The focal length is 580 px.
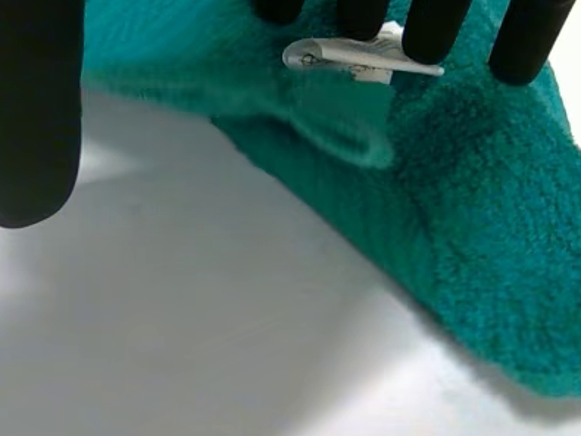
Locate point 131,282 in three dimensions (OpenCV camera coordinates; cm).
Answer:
(-3.7, 1.5, 13.7)

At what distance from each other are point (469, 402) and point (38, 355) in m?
0.106

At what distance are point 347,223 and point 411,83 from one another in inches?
1.89

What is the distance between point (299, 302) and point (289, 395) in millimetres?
23

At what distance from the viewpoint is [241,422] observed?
132 millimetres

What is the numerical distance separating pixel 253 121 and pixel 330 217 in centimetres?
3.4

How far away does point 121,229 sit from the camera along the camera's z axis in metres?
0.141

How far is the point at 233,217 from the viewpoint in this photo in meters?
0.153

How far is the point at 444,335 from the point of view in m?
0.160

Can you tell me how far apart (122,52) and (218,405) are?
9.1 cm

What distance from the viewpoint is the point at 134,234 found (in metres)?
0.141

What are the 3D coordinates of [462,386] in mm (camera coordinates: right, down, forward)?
(45, 44, 155)

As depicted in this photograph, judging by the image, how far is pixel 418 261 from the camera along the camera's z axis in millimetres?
161

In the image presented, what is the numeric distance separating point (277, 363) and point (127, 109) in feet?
0.254

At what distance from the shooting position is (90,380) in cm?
12.5

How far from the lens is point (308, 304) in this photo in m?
0.150

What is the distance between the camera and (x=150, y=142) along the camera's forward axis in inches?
6.04

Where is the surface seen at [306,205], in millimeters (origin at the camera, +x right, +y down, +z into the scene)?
(4, -4, 162)
